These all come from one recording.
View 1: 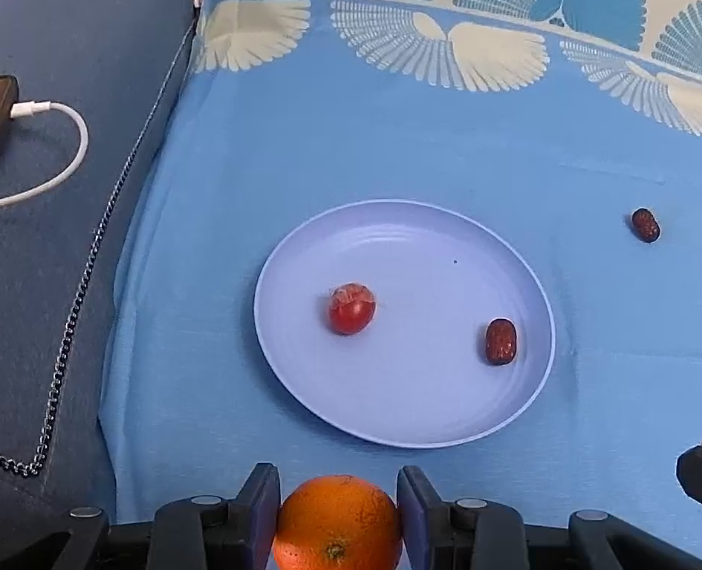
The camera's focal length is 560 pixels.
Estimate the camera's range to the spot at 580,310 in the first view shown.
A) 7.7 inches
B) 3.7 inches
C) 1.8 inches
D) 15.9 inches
D) 15.9 inches
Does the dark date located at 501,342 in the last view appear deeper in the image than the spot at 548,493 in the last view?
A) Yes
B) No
A) Yes
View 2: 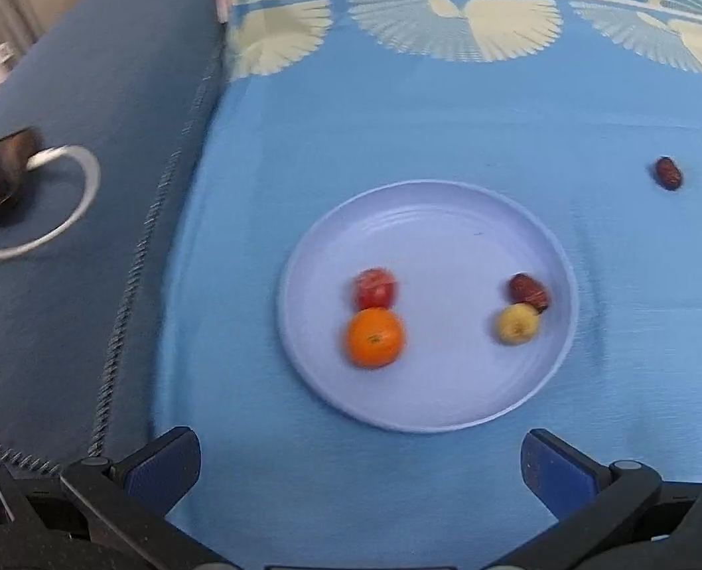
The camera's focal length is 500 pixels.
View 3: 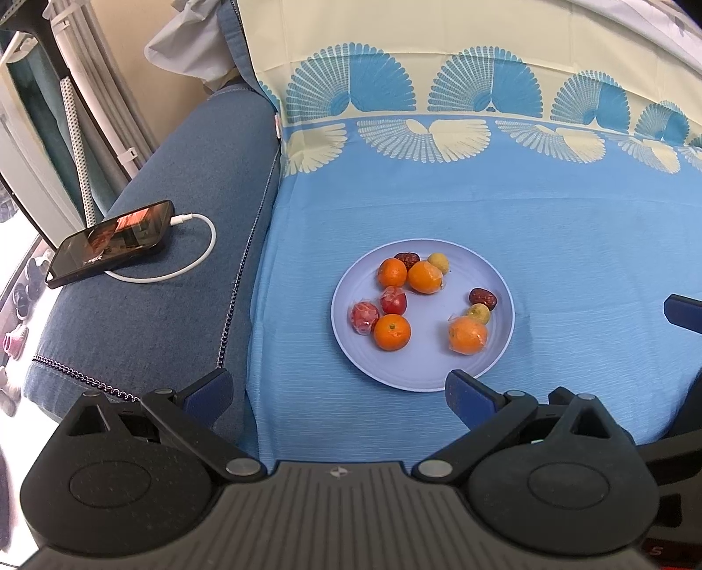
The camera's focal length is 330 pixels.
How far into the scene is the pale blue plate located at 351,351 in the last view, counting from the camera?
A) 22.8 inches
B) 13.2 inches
B) 13.2 inches
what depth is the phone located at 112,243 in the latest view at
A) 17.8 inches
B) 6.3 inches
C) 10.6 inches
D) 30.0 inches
C) 10.6 inches
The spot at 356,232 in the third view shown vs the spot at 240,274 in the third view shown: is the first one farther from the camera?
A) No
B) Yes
B) Yes
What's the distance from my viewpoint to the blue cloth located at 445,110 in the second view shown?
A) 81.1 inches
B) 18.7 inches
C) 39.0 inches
B) 18.7 inches
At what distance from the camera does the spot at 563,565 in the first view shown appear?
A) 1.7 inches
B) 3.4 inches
B) 3.4 inches
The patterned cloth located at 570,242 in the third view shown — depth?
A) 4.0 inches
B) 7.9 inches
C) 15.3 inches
C) 15.3 inches
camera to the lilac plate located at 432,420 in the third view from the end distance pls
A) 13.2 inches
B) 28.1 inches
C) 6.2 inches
A) 13.2 inches
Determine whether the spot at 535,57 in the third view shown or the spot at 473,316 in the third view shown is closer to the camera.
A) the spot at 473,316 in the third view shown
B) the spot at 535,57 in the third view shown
A) the spot at 473,316 in the third view shown
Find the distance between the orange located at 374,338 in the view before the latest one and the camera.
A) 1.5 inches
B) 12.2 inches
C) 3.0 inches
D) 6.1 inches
B) 12.2 inches
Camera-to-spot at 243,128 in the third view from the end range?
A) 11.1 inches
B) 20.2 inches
B) 20.2 inches
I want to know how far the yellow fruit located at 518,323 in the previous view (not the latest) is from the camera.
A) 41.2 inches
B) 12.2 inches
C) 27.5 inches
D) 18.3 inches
B) 12.2 inches
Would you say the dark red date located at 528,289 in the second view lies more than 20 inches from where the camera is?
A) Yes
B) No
B) No
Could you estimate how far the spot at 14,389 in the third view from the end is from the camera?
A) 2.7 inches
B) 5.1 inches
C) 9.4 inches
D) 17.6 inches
C) 9.4 inches
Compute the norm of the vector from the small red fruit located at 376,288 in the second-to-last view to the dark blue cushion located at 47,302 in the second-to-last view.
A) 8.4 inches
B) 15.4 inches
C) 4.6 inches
A) 8.4 inches
